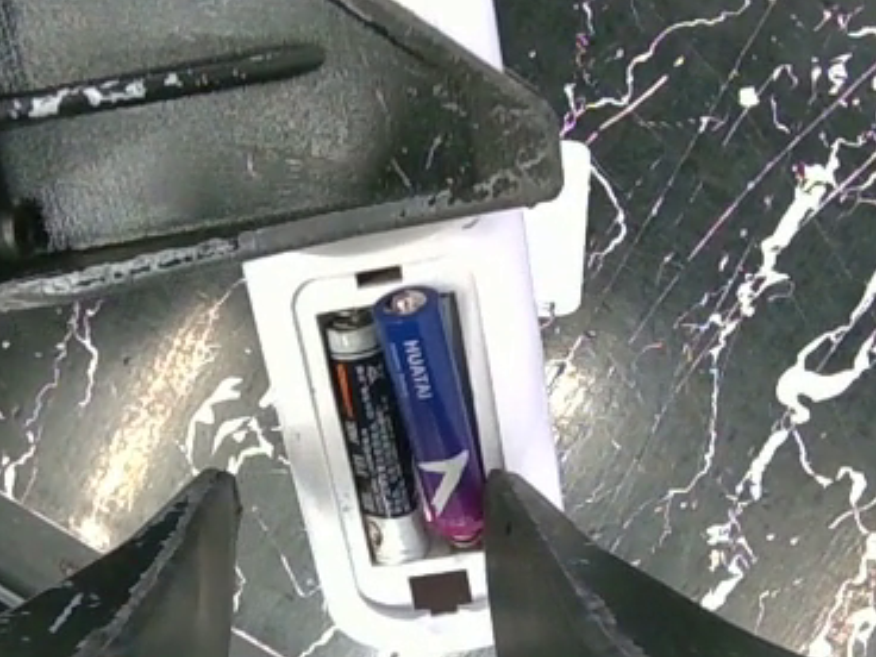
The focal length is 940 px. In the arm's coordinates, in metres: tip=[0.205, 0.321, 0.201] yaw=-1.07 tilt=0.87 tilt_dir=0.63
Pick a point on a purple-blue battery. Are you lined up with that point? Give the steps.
Purple-blue battery: at (410, 322)
Going straight down, the gripper lands at: (364, 500)
Offset right in the image ~ 0.009 m
Offset up in the image ~ 0.028 m
Image right, in the arm's axes = (cos(yaw), sin(yaw)) = (cos(-1.07), sin(-1.07)) = (0.480, -0.877)
Image up, in the arm's axes = (-sin(yaw), cos(yaw)) = (0.877, 0.480)
Move = offset right * image right + offset up * image up = 0.009 * (0.480, -0.877) + 0.028 * (0.877, 0.480) = (0.029, 0.006) m
New position = tip + move = (0.205, 0.321) + (0.029, 0.006) = (0.234, 0.327) m
Length of the move = sqrt(0.029**2 + 0.006**2) = 0.030 m
Lined up (within 0.02 m)? 0.030 >= 0.02, so no
